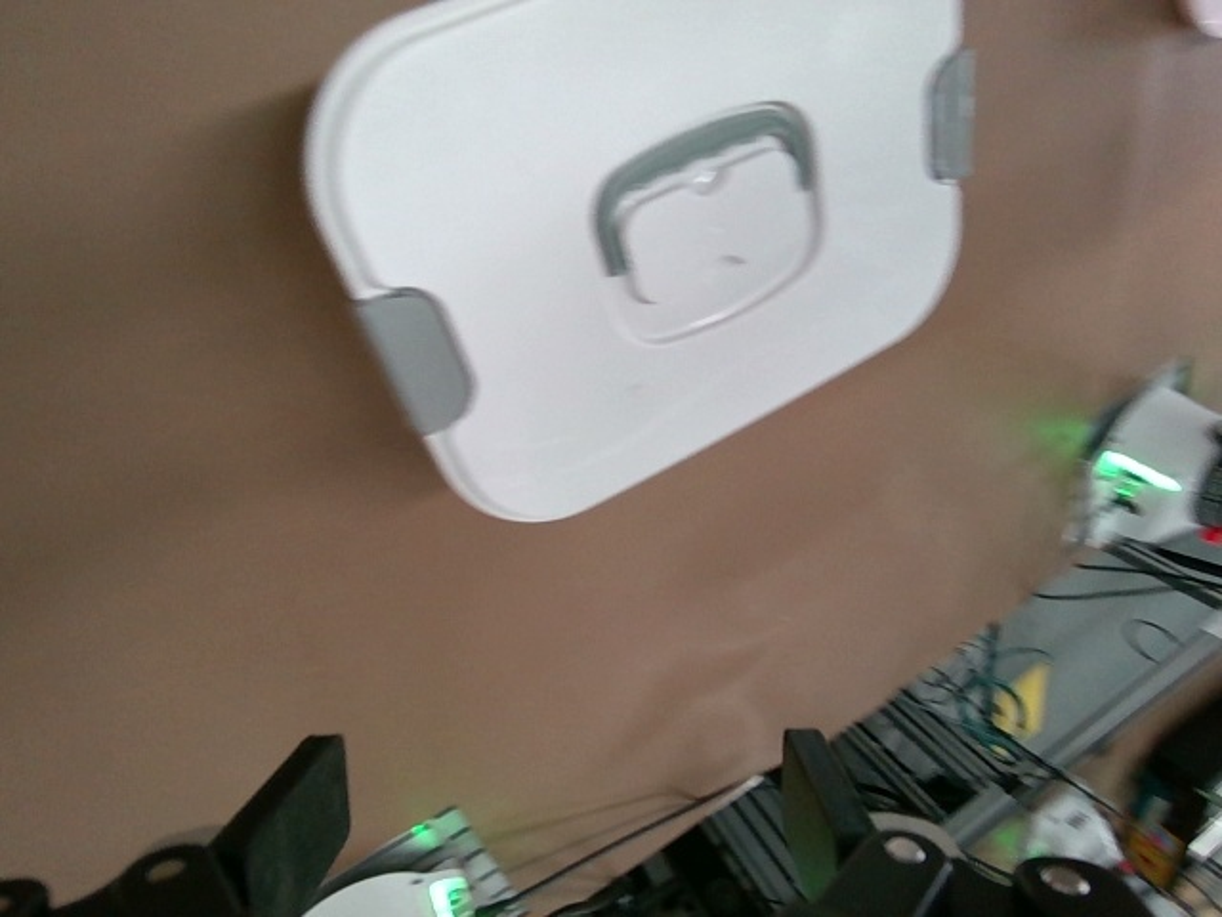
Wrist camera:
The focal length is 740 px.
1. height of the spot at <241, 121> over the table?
0.0 centimetres.
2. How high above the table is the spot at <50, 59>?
0.0 centimetres.
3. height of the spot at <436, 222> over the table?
15.3 centimetres.
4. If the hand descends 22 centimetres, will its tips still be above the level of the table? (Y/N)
Y.
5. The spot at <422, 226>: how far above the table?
15.3 centimetres.
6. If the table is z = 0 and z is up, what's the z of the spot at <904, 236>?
14.9 centimetres.
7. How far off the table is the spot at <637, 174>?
15.1 centimetres.
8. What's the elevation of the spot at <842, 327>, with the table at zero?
15.2 centimetres.
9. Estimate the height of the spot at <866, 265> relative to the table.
15.1 centimetres.
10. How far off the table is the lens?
46.6 centimetres.
